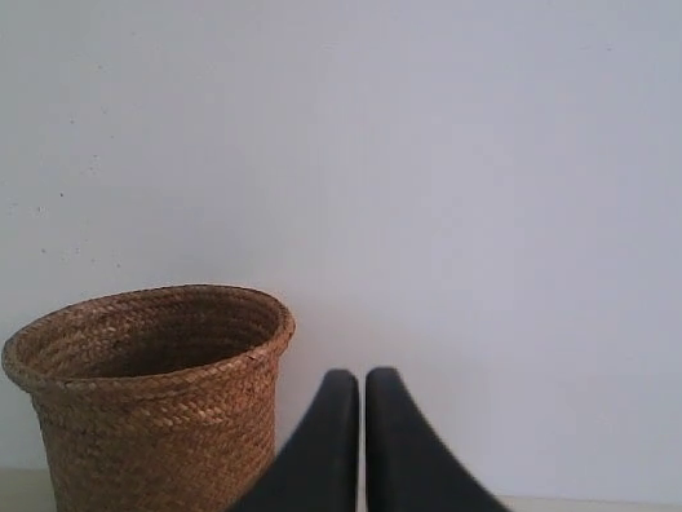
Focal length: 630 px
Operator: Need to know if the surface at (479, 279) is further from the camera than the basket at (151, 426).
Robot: yes
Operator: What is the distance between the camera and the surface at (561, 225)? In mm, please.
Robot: 663 mm
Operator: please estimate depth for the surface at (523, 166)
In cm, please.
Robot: 65.2 cm
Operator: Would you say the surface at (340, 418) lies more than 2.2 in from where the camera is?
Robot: yes
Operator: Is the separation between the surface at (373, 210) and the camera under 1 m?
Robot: yes
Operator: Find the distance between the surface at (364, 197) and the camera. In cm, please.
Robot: 68.5 cm
